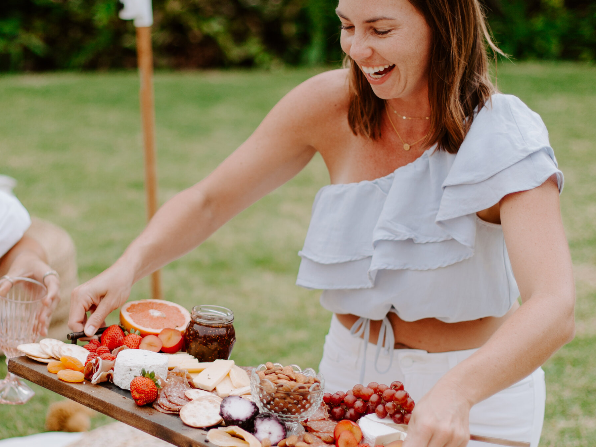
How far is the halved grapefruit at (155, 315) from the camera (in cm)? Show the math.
Opposite edges: (120, 319), (189, 313)
Real size: about 18.3 cm
Apparent size = sqrt((189 - 120)^2 + (319 - 313)^2) = 69 px
Focal length: about 1120 px
Distance from the camera = focal length * real size / apparent size = 1120 * 18.3 / 69 = 297.0 cm
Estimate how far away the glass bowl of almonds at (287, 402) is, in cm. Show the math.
Opposite edges: (250, 390), (323, 390)
Real size: about 15.9 cm
Apparent size = 323 - 250 = 73 px
Distance from the camera = focal length * real size / apparent size = 1120 * 15.9 / 73 = 243.9 cm
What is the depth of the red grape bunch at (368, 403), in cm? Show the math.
Opposite edges: (322, 402), (414, 402)
Real size: about 19.9 cm
Apparent size = 414 - 322 = 92 px
Distance from the camera = focal length * real size / apparent size = 1120 * 19.9 / 92 = 242.3 cm
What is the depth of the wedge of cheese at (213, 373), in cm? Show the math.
Opposite edges: (197, 388), (228, 360)
Real size: about 9.7 cm
Apparent size = sqrt((228 - 197)^2 + (388 - 360)^2) = 42 px
Distance from the camera = focal length * real size / apparent size = 1120 * 9.7 / 42 = 258.7 cm
